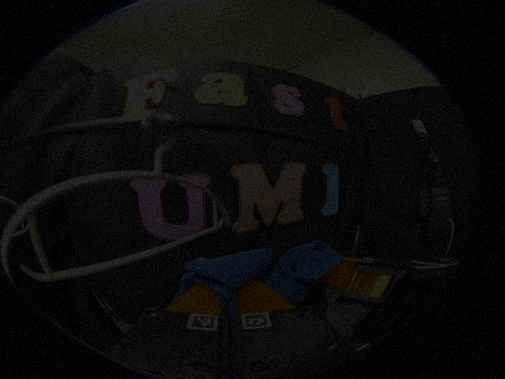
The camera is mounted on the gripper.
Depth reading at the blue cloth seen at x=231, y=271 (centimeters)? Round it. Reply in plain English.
10 centimeters from the camera.
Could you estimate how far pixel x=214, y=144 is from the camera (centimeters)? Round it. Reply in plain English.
Looks like 58 centimeters.
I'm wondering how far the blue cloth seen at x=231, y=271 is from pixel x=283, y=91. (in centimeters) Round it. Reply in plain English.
I get 89 centimeters.
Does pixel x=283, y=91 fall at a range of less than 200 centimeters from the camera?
Yes.
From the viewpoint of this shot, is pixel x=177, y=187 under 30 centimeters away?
No.
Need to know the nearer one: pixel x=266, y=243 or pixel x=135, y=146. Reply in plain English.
I'd say pixel x=135, y=146.
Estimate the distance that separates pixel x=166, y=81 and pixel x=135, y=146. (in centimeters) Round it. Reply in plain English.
Just about 37 centimeters.
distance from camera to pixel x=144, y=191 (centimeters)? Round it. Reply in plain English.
Pixel x=144, y=191 sits about 50 centimeters away.
